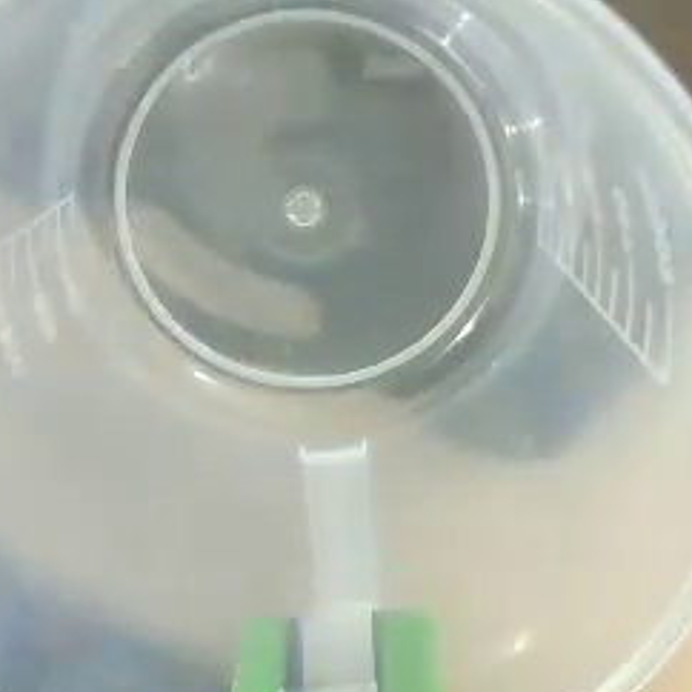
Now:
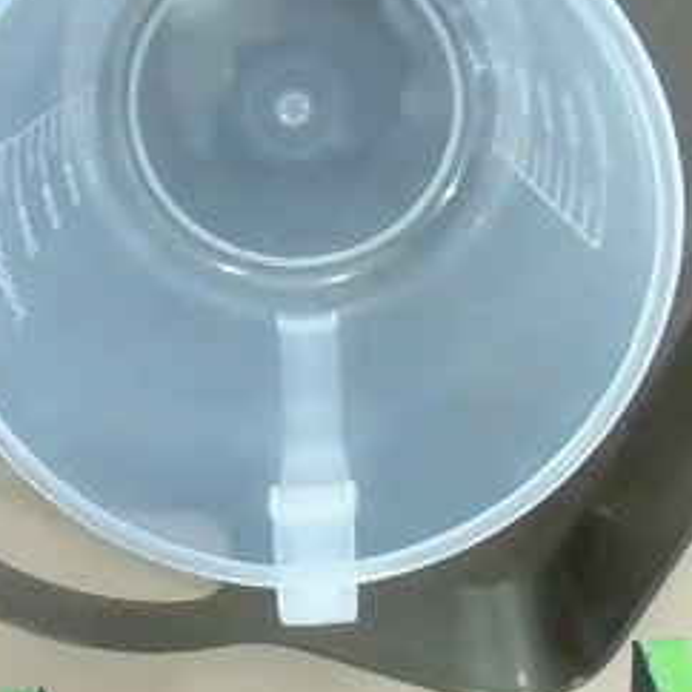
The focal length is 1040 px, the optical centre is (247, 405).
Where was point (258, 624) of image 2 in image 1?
hidden
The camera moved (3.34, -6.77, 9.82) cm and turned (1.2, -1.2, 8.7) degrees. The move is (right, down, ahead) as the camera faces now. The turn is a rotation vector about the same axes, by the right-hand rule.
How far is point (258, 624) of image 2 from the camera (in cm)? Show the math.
In image 1: hidden, so can't triangulate
Estimated depth ≈ 26.0 cm
